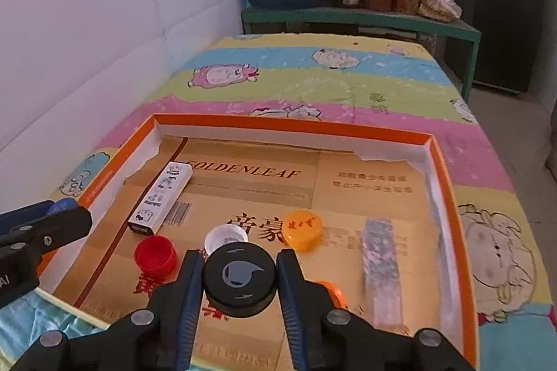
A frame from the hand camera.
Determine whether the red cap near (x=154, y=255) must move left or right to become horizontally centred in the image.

right

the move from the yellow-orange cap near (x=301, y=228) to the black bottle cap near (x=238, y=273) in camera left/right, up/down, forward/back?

4.4 cm left / 0.1 cm down / 10.0 cm back

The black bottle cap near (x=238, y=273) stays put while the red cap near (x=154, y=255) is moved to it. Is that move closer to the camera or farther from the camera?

closer

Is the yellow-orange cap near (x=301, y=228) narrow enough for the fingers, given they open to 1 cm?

no

